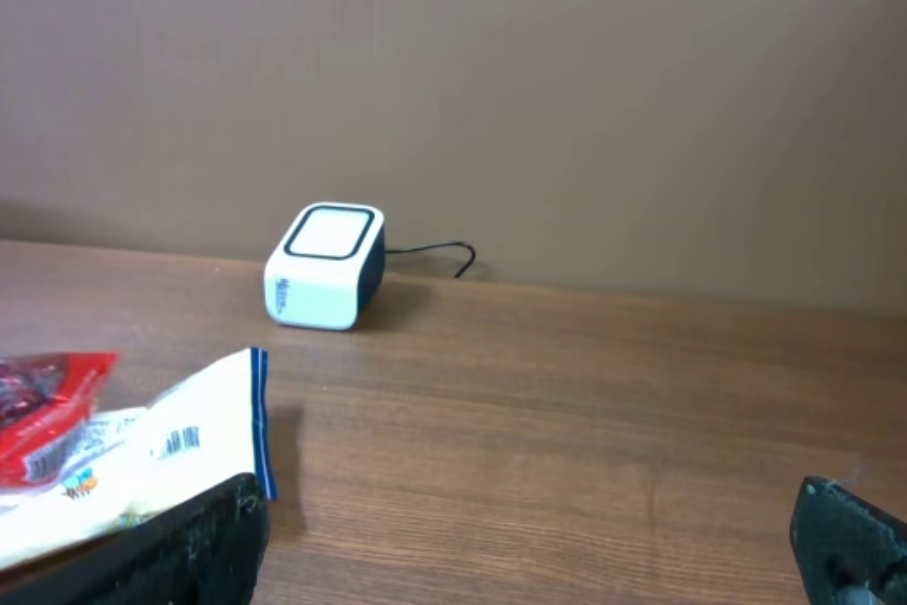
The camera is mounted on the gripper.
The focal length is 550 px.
What is the lateral distance, with direction, from the gripper tips to the printed barcode at (183,439)?
Options: 0.195 m to the right | 0.195 m to the left
0.195 m to the left
In the left-right direction, how far is the white barcode scanner from the fingers?
Options: 0.189 m to the left | 0.189 m to the right
0.189 m to the left
The printed barcode at (183,439): how far in front of the fingers, along the direction the hand points?
Options: 0.169 m | 0.114 m
0.169 m
depth of the white barcode scanner
Options: 0.493 m | 0.219 m | 0.329 m | 0.146 m
0.493 m
